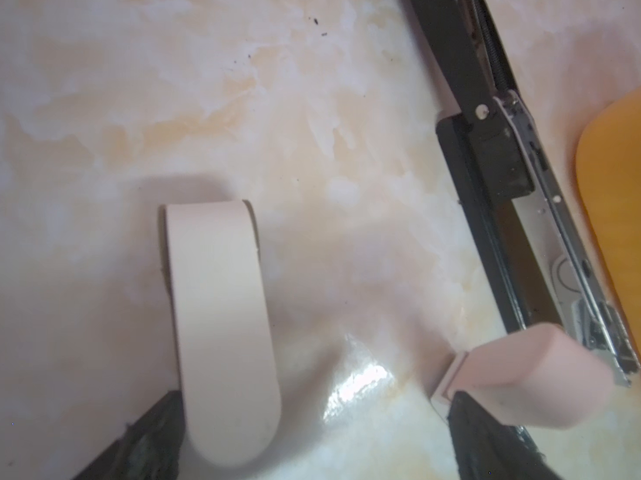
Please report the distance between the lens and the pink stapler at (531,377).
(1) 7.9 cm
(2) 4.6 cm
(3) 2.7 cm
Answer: 1
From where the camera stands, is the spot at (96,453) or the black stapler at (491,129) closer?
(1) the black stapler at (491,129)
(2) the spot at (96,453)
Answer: 2
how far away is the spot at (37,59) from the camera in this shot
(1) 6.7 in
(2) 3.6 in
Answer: 2
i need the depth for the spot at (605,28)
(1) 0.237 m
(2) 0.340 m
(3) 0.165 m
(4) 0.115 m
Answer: 1
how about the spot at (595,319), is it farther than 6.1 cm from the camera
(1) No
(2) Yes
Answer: 2
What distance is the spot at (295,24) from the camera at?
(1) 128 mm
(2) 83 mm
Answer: 1
